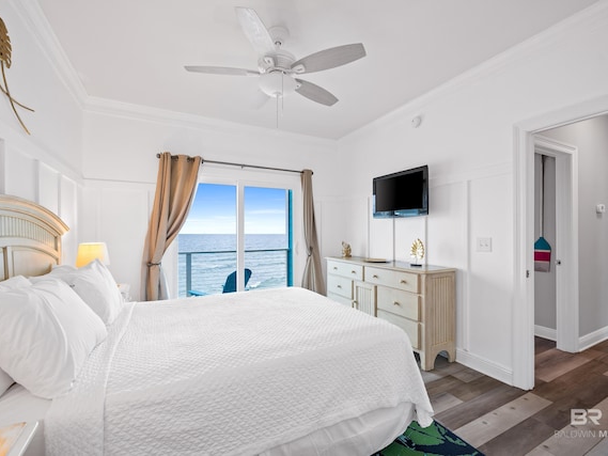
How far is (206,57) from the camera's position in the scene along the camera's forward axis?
2387 mm

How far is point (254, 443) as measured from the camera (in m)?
1.23

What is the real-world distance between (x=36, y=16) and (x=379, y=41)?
93.0 inches

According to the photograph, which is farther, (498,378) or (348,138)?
(348,138)

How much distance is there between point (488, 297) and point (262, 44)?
9.10 ft

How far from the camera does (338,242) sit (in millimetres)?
4656

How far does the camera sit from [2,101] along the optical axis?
5.04 ft

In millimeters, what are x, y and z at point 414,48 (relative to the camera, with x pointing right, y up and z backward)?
(879, 1436, -2303)

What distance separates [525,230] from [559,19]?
1521mm

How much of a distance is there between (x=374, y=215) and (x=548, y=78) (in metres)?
2.05

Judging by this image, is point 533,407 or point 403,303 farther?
point 403,303

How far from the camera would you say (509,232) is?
2.49m

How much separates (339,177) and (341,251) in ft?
3.98

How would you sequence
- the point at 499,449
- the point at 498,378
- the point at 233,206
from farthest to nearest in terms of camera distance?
the point at 233,206
the point at 498,378
the point at 499,449

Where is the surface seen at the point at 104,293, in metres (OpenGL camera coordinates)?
(-1.27, -0.41, -1.80)

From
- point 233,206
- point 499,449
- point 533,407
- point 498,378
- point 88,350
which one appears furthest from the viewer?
point 233,206

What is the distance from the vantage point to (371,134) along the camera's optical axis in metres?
4.03

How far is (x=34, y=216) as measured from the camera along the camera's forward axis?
5.96 feet

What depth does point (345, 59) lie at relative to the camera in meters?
1.88

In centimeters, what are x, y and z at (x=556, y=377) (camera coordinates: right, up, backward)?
(220, -131, -253)

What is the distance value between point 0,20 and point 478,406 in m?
3.82

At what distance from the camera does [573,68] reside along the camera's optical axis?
2083 millimetres

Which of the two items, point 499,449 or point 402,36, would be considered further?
point 402,36
